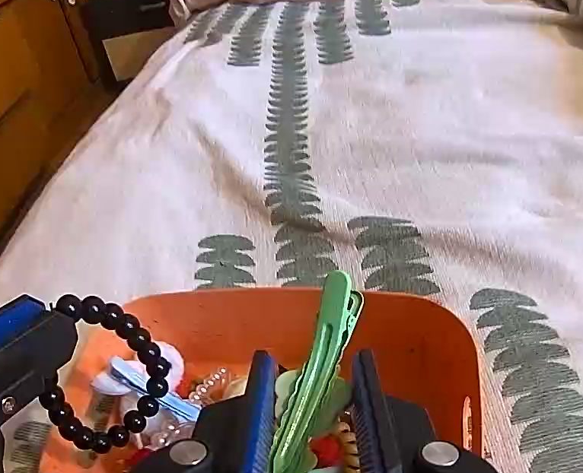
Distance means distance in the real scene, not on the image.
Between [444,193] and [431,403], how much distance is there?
17.8 cm

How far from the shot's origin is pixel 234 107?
0.510m

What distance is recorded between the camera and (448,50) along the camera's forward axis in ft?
1.808

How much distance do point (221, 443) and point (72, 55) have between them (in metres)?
1.676

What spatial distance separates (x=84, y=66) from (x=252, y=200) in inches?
56.75

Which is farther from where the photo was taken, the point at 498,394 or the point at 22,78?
the point at 22,78

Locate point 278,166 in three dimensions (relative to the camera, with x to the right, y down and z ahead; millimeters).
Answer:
(-12, -66, 441)

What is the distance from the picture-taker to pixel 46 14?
125.7 cm

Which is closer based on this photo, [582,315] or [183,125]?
[582,315]

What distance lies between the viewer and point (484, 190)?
1.156 feet

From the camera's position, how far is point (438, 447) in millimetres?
77

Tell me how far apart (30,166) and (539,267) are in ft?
4.040

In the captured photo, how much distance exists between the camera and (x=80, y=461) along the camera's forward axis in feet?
0.705

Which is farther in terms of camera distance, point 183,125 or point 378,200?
point 183,125

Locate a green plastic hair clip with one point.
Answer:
(311, 379)

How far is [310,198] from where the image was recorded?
0.372 meters

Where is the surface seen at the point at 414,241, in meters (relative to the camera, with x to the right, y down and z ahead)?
(0.085, 0.003, 0.319)

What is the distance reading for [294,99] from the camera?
51.8 centimetres
